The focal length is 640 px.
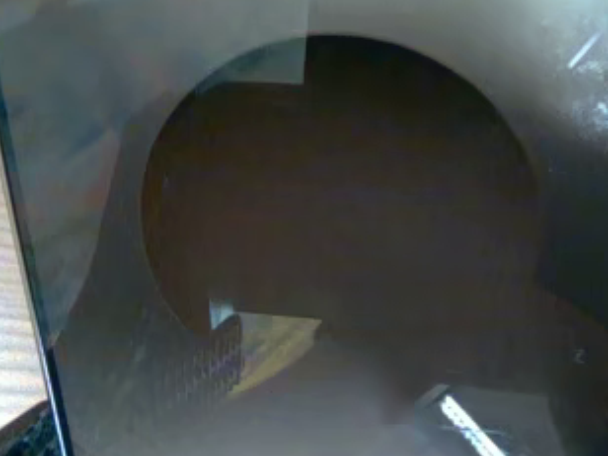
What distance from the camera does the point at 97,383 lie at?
0.287 ft

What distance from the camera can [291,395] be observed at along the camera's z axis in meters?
0.09

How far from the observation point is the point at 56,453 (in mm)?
85

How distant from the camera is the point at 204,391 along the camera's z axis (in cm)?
8.8

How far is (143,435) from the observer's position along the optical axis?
9.0 cm

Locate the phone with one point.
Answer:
(352,212)

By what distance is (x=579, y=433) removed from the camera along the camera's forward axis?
0.08 meters

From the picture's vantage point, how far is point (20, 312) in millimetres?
239

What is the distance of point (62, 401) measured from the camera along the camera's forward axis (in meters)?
0.09
